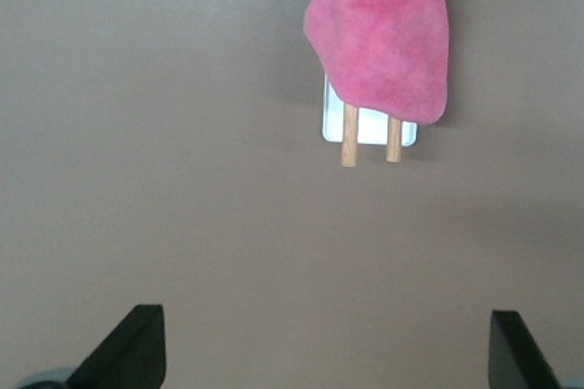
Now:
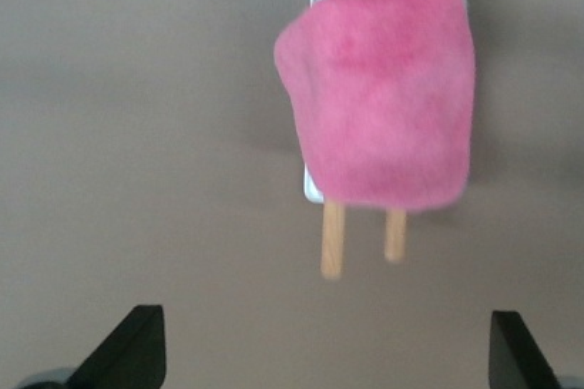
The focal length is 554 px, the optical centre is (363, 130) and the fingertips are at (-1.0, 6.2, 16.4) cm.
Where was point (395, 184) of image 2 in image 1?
[393, 95]
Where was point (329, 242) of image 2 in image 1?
[347, 138]
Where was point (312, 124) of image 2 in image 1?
[336, 51]
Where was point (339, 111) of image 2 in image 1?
[355, 38]
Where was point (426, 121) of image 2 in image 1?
[415, 52]
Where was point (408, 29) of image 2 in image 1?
out of view
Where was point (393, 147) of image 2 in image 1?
[392, 66]
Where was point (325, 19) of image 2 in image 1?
out of view
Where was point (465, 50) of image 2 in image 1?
[440, 8]
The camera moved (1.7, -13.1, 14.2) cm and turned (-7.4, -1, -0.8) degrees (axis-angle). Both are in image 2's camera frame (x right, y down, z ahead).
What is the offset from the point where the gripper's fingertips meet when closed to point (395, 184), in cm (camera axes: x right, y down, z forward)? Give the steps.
Same point in image 1: (393, 95)
Lens distortion: small
With the camera's turn undone = (393, 95) rotated by (7.4, 1, 0.8) degrees = (404, 23)
Shift in y = 23 - 184 = -161 px
Pixels from centre = 23 - 130 = -107 px
Depth = (focal length * move down - pixels from centre * move ahead) / shift = (554 * (-13.1) - (-107) * 14.2) / (-161) = (-7257.4 - (-1519.4)) / (-161) = -5738 / (-161) = 35.6 cm
Right of the camera = (x - centre x) * depth / focal length = (395 - 363) * 35.6 / 554 = 2.1 cm
Down from the camera = (y - centre y) * depth / focal length = (184 - 130) * 35.6 / 554 = 3.5 cm
From the fingertips = (right, down, depth) - fingertips = (2.1, 3.5, 35.6) - (-1.0, 6.2, 16.4) = (3.1, -2.7, 19.2) cm
Between the fingers? no
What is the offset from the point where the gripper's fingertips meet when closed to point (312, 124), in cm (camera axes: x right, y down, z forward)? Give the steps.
Same point in image 1: (336, 51)
Lens distortion: small
With the camera's turn undone = (336, 51) rotated by (7.4, 1, 0.8) degrees = (347, -24)
Shift in y = -24 - 124 = -148 px
Pixels from centre = -24 - 130 = -154 px
Depth = (focal length * move down - pixels from centre * move ahead) / shift = (554 * (-13.1) - (-154) * 14.2) / (-148) = (-7257.4 - (-2186.8)) / (-148) = -5070.6 / (-148) = 34.3 cm
Right of the camera = (x - centre x) * depth / focal length = (312 - 363) * 34.3 / 554 = -3.2 cm
Down from the camera = (y - centre y) * depth / focal length = (124 - 130) * 34.3 / 554 = -0.4 cm
From the fingertips = (right, down, depth) - fingertips = (-3.2, -0.4, 34.3) - (-1.0, 6.2, 16.4) = (-2.2, -6.6, 17.9) cm
Between the fingers? no
